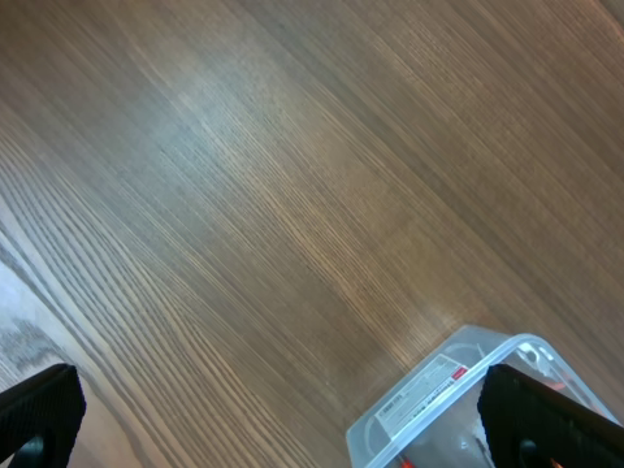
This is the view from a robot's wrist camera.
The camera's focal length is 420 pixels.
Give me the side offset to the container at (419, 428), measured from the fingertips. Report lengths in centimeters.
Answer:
9.5 cm to the right
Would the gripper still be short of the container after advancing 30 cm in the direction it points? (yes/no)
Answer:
no
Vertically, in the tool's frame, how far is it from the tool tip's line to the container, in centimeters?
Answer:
18.3 cm down
